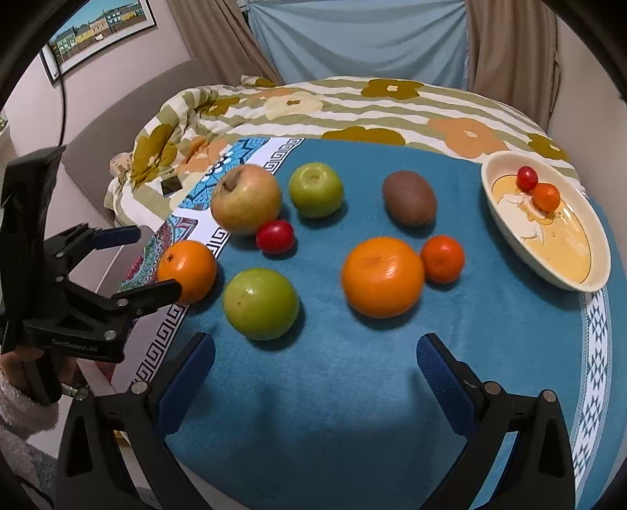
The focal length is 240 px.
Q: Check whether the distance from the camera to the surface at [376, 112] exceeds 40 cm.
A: yes
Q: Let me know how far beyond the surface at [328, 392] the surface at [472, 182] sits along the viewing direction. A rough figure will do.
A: 8 cm
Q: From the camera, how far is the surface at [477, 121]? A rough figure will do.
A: 60 cm
